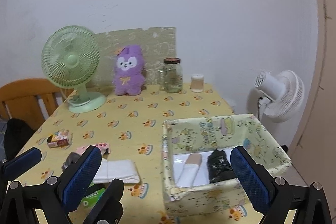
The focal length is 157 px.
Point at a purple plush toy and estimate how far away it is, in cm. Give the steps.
Position in the image: (128, 74)
Edge pixels: (113, 69), (142, 70)
Apparent span = sqrt((142 - 113)**2 + (70 - 69)**2) = 29 px
Physical span ~ 13.0 cm
Distance from the camera = focal length * physical span / apparent span = 157 * 13.0 / 29 = 70.4 cm
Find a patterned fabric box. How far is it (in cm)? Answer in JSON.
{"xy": [219, 204], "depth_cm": 19.4}
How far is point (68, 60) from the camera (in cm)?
41.8
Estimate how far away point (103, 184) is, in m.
0.26
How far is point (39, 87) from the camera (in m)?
0.70
